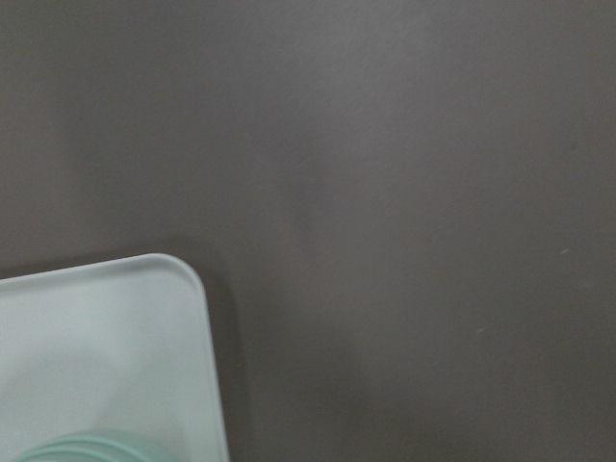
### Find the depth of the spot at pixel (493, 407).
Looks like 11.7 in.

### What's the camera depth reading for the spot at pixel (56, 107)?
The depth is 12.6 in.

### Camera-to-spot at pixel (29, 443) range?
I'd estimate 12.3 in.

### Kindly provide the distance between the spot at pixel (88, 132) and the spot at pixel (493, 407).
The distance is about 13.3 in.

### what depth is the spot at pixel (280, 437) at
Its depth is about 11.9 in.

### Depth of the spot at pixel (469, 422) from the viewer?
I'd say 11.7 in.

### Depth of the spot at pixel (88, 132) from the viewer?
The camera is 12.5 in from the spot at pixel (88, 132).

